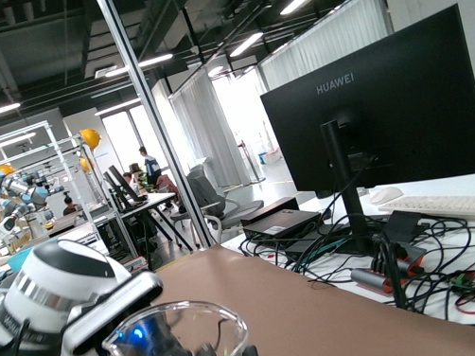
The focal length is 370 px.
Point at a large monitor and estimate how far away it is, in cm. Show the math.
Position in the image: (388, 114)
Edge pixels: (356, 51), (416, 180)
Size in the image = sqrt((416 - 356)**2 + (180 - 51)**2) = 142 px
Real size ~ 31.3 cm
Distance from the camera = focal length * real size / size in the image = 370 * 31.3 / 142 = 81.6 cm
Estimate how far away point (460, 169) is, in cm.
74.1
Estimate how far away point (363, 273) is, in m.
0.75
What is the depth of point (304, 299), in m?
0.78
